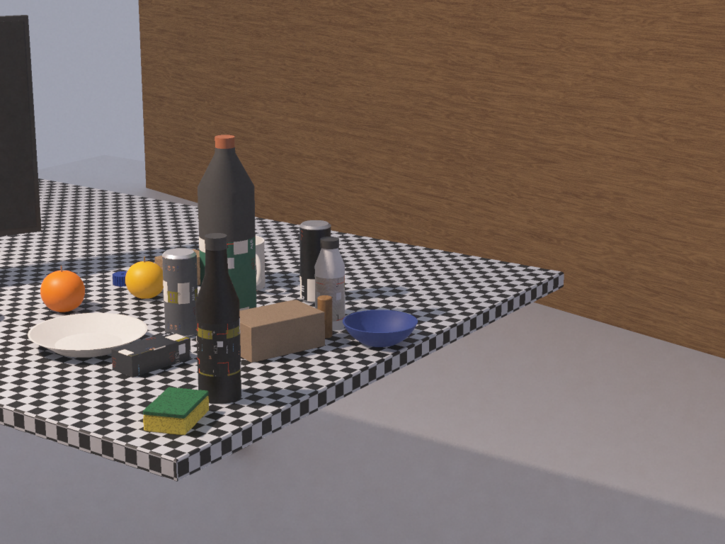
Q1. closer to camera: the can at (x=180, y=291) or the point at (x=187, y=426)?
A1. The point at (x=187, y=426) is closest.

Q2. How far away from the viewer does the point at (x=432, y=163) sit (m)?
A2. 5.83 meters.

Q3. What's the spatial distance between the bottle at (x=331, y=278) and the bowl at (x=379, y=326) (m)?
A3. The distance is about 0.11 meters.

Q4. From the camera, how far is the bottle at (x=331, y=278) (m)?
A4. The camera is 2.23 meters from the bottle at (x=331, y=278).

